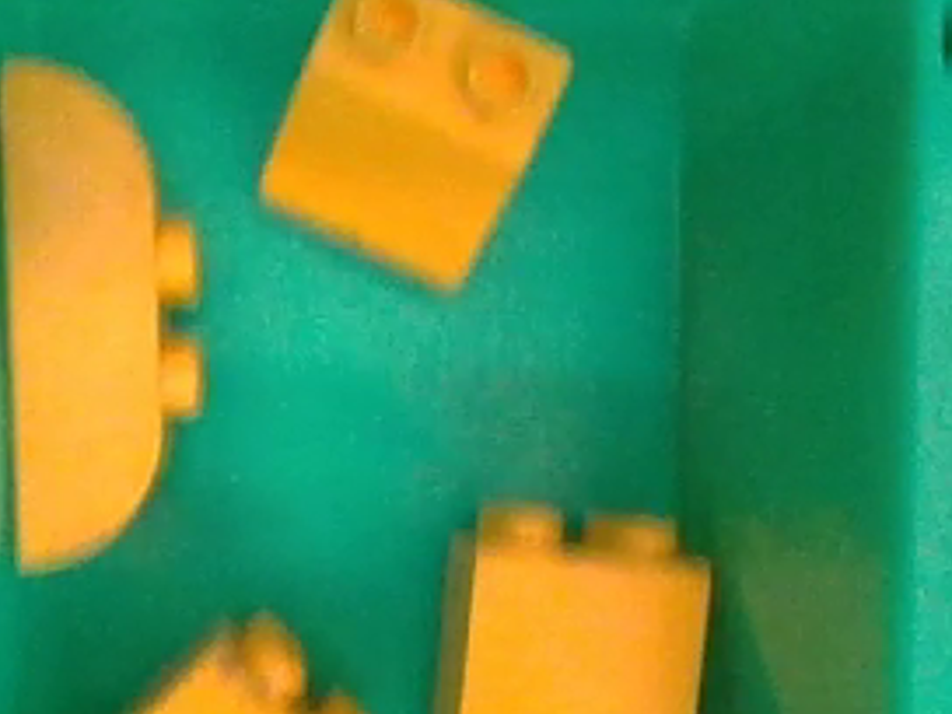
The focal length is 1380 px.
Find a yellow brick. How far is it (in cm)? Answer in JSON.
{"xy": [421, 106], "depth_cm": 17.6}
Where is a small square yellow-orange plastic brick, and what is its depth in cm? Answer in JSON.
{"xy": [572, 642], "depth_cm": 18.2}
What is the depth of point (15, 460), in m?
0.177
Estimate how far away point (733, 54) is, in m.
0.188
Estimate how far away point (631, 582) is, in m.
0.182
